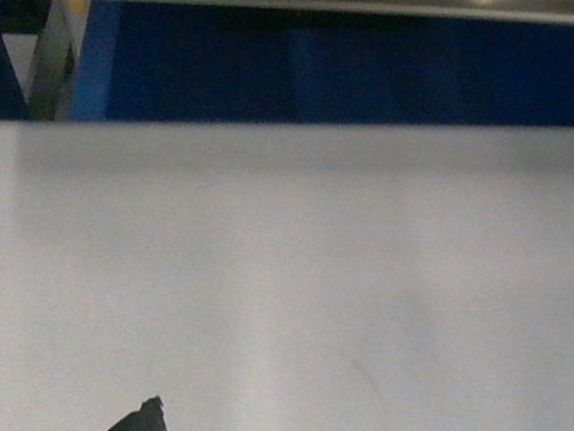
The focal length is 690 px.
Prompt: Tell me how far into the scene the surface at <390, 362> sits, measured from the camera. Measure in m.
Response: Maybe 0.222 metres.

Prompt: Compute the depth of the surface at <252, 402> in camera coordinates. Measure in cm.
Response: I'd say 21.1 centimetres.

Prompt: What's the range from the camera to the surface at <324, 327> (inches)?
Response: Somewhere near 9.0 inches.

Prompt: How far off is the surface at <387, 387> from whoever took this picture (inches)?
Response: Somewhere near 8.5 inches.

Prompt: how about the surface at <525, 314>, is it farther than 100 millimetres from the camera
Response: yes

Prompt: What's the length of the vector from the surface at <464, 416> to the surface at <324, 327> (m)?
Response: Best guess: 0.054 metres.

